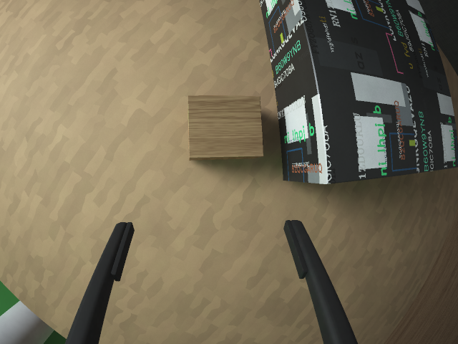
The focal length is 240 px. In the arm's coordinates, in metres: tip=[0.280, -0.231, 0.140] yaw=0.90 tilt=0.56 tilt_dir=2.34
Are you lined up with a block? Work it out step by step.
Block: pixel (225, 127)
Spot straight below the gripper: (198, 200)
Error right in the picture ≈ 0.019 m
Error up in the picture ≈ 0.058 m
Picture right, in the arm's axes = (cos(yaw), sin(yaw)) = (cos(0.90), sin(0.90)) = (0.622, 0.783)
Picture up, in the arm's axes = (-sin(yaw), cos(yaw)) = (-0.783, 0.622)
Move = error right × picture right + error up × picture up = 0.019 × (0.622, 0.783) + 0.058 × (-0.783, 0.622) = (-0.034, 0.051) m
Goal = tip + move = (0.280, -0.231) + (-0.034, 0.051) = (0.246, -0.180) m
Length of the move = √((-0.034)² + 0.051²) = 0.061 m
Lined up (within 0.02 m)? 0.061 ≥ 0.02, so no
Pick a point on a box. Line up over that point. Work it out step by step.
Box: pixel (358, 90)
Spot straight below the gripper: (198, 200)
Error right in the picture ≈ 0.114 m
Error up in the picture ≈ 0.084 m
Picture right, in the arm's axes = (cos(yaw), sin(yaw)) = (cos(0.90), sin(0.90)) = (0.622, 0.783)
Picture up, in the arm's axes = (-sin(yaw), cos(yaw)) = (-0.783, 0.622)
Move = error right × picture right + error up × picture up = 0.114 × (0.622, 0.783) + 0.084 × (-0.783, 0.622) = (0.005, 0.142) m
Goal = tip + move = (0.280, -0.231) + (0.005, 0.142) = (0.285, -0.089) m
Length of the move = √(0.005² + 0.142²) = 0.142 m
Lined up before moving (within 0.02 m)? 0.142 ≥ 0.02, so no
